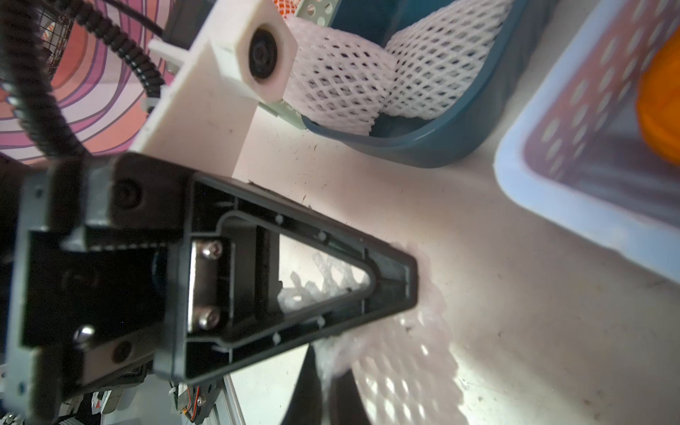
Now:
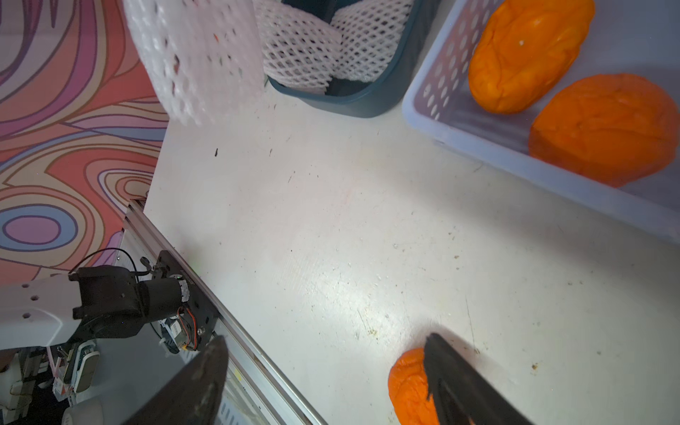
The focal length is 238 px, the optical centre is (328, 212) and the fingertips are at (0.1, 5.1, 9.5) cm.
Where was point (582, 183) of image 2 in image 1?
out of view
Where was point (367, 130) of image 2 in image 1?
[428, 185]
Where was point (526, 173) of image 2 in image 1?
out of view
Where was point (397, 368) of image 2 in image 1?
out of view
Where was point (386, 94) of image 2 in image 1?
[459, 136]
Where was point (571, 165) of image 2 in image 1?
out of view
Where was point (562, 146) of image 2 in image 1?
out of view
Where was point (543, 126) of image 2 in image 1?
out of view
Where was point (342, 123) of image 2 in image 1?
[394, 172]
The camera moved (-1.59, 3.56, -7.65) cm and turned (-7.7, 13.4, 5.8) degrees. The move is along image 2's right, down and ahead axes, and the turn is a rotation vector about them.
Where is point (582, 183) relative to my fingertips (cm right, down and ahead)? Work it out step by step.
Match in image 1: out of view, so can't triangulate
Depth ≈ 12.1 cm
Right of the camera ≈ 13.0 cm
Down from the camera ≈ -1.3 cm
From the fingertips = (right, down, depth) − fingertips = (13.0, -1.3, 12.1) − (0.1, 5.1, 9.5) = (12.9, -6.4, 2.6) cm
Would closing now pinch that exact spot? no
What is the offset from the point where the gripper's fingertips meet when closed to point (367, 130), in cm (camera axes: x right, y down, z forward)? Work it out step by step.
Match in image 1: (428, 185)
Lens distortion: small, but non-square pixels can throw off triangulation
Depth ≈ 27.7 cm
Right of the camera ≈ 4.5 cm
Down from the camera ≈ -8.8 cm
From the fingertips = (right, down, depth) − fingertips = (4.5, -8.8, 27.7) − (0.1, 5.1, 9.5) = (4.4, -13.9, 18.2) cm
Would closing now pinch that exact spot? no
